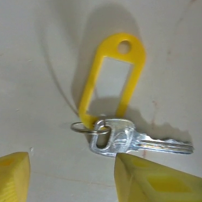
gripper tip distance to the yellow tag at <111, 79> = 0.04 metres
